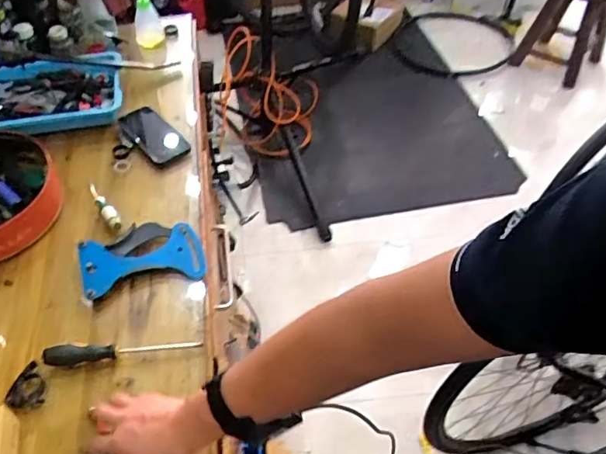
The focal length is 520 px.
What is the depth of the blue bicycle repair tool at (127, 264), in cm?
82.0
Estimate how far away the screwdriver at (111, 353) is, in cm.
73.6
